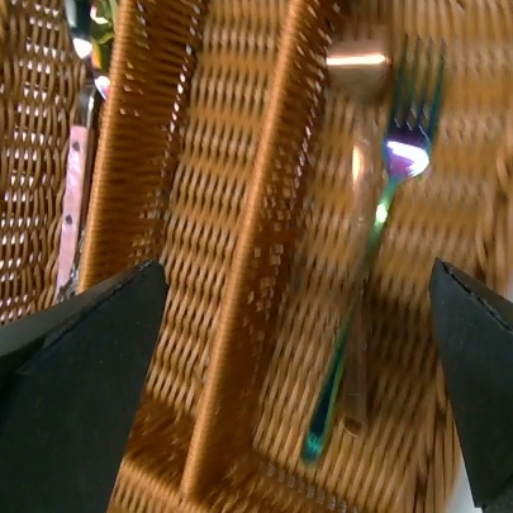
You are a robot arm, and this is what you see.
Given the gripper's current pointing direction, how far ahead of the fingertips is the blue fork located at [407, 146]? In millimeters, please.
83 mm.
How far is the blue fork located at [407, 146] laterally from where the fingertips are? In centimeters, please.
Right by 4.5 cm.
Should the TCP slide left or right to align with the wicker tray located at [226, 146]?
Left.
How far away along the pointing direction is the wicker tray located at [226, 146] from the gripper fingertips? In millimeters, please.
117 mm.
